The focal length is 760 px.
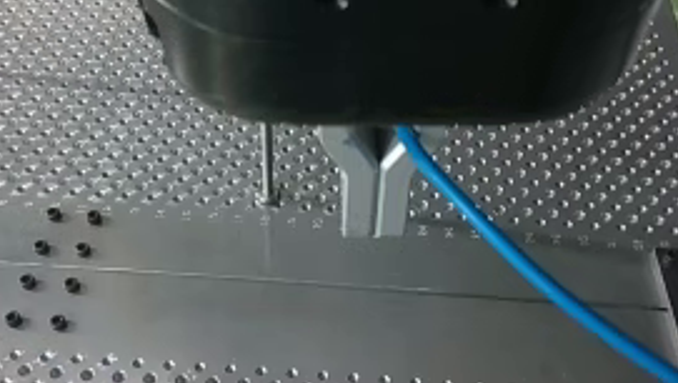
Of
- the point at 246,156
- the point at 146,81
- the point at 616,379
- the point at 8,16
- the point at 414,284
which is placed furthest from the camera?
the point at 8,16

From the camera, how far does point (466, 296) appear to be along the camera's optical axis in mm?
540

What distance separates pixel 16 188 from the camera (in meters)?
0.581

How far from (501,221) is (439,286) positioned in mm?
81

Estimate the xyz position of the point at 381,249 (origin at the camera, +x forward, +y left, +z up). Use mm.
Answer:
(562, -31, -42)

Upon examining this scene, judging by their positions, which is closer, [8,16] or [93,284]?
[93,284]

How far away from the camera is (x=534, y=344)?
20.40 inches

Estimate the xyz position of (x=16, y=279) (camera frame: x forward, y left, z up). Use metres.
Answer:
(0.528, 0.225, -0.061)

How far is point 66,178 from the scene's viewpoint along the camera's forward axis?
59.0 centimetres

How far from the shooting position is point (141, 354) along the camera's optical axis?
497 millimetres

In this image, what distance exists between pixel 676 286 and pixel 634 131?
160 millimetres

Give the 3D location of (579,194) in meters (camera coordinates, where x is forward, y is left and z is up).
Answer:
(0.608, -0.189, -0.002)

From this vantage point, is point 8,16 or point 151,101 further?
point 8,16

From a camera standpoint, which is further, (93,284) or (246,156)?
(246,156)

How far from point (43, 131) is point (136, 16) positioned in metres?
0.166

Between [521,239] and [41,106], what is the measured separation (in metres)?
0.410

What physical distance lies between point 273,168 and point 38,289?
19.7 centimetres

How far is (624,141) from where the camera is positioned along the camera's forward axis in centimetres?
64.8

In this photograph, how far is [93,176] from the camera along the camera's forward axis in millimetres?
594

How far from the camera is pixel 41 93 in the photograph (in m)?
0.650

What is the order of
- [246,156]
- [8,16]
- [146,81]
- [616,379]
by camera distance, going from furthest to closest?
1. [8,16]
2. [146,81]
3. [246,156]
4. [616,379]

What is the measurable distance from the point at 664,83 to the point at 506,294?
29.1 centimetres

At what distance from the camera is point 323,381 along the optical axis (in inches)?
19.34
